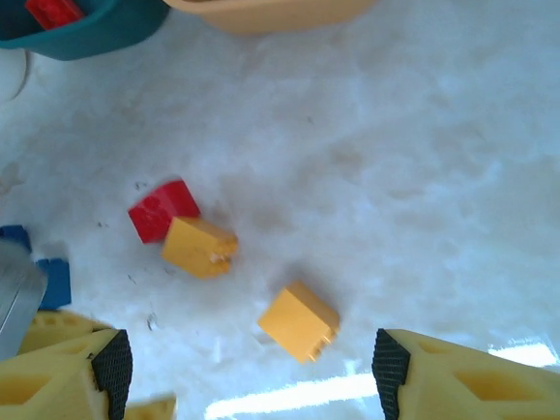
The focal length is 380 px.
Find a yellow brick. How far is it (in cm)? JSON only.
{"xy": [199, 248], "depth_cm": 26.5}
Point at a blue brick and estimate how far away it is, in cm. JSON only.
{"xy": [14, 233], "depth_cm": 35.6}
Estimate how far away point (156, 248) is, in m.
0.32
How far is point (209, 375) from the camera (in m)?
0.30
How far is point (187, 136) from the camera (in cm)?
30.6
